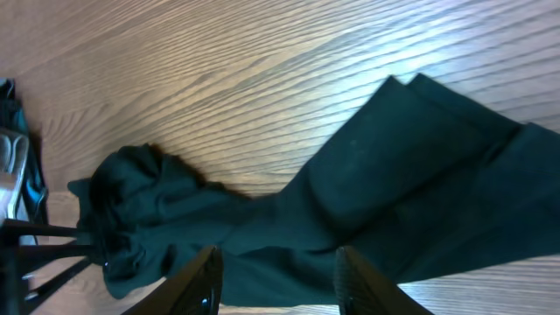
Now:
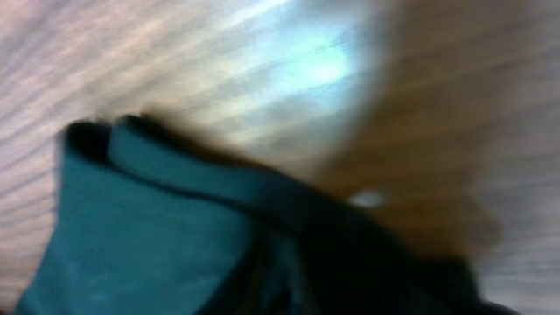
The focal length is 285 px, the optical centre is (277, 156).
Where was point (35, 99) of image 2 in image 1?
[289, 80]
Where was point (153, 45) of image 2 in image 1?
[350, 65]
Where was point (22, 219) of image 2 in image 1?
[246, 137]
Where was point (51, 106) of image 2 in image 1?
[295, 83]
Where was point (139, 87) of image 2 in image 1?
[339, 78]
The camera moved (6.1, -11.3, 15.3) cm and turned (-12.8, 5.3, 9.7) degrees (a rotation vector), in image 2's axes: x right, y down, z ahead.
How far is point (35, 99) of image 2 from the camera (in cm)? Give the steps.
Match in image 1: (289, 80)
Lens distortion: small
Without the rotation = (289, 80) rotated by (12.8, -5.3, -9.7) degrees = (243, 7)
Disparity in x = 243 - 35 = 208 px
Pixels from centre = 243 - 277 = -34 px
Depth = (focal length * move right - pixels from centre * move ahead) / disparity = (285 * 6.1 - (-34) * 15.3) / 208 = (1738.5 - (-520.2)) / 208 = 2258.7 / 208 = 10.9 cm
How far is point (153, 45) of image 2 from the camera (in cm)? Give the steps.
Match in image 1: (350, 65)
Lens distortion: small
Without the rotation = (350, 65) rotated by (12.8, -5.3, -9.7) degrees = (305, -20)
Disparity in x = 305 - 153 = 152 px
Pixels from centre = 305 - 277 = 28 px
Depth = (focal length * move right - pixels from centre * move ahead) / disparity = (285 * 6.1 - 28 * 15.3) / 152 = (1738.5 - 428.4) / 152 = 1310.1 / 152 = 8.6 cm
